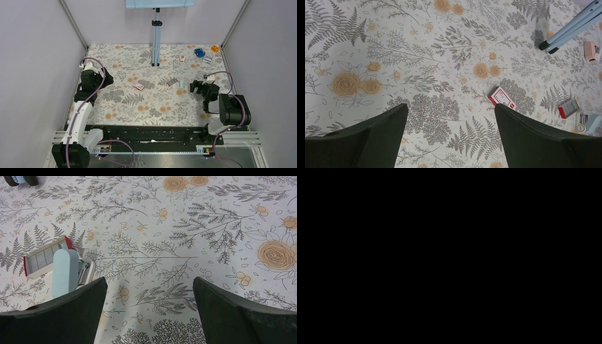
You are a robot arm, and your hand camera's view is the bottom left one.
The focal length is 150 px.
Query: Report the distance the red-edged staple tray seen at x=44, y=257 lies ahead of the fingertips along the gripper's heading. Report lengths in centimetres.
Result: 6.5 cm
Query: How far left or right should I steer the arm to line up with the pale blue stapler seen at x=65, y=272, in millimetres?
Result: left 92 mm
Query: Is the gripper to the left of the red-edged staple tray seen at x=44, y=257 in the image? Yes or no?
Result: no
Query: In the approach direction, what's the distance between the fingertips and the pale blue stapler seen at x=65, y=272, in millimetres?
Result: 15 mm
